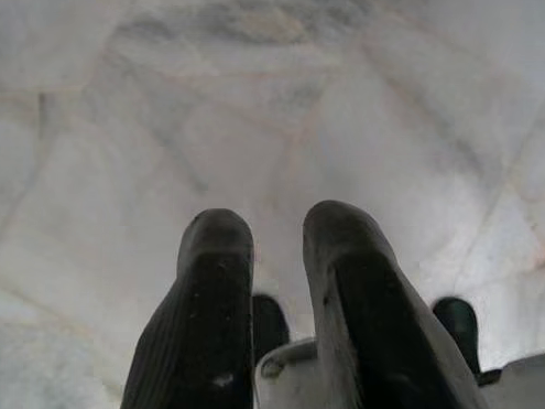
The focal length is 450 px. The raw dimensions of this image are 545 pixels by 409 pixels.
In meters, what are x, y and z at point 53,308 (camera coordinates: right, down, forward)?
(-0.317, 0.150, 0.627)

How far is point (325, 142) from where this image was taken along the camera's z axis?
67.3 centimetres

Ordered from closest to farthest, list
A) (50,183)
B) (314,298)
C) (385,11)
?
(314,298) → (50,183) → (385,11)

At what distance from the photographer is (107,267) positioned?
2.089ft

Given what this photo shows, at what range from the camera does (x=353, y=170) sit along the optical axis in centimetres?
67.4

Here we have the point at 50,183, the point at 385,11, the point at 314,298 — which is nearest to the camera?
the point at 314,298

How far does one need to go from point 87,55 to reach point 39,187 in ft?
0.695

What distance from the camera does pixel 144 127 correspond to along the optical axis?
65.6cm

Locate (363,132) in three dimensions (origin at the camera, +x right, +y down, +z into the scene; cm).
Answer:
(13.6, -10.7, 67.9)

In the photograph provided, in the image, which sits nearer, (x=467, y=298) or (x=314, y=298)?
(x=314, y=298)

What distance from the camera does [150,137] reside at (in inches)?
25.81

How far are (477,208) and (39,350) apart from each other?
0.677 meters

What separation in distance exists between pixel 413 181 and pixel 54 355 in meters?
0.584

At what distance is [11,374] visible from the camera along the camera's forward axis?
2.018ft

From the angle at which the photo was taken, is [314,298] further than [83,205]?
No

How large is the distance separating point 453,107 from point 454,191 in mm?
128

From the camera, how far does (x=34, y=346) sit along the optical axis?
0.620 m

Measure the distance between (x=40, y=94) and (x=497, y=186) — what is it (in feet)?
2.303

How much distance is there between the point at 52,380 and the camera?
61.8 cm

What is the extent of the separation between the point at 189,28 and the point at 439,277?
530 mm

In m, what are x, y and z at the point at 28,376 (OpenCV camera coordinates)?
(-0.351, 0.247, 0.617)

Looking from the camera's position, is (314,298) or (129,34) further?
(129,34)

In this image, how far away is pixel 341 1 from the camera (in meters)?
0.693
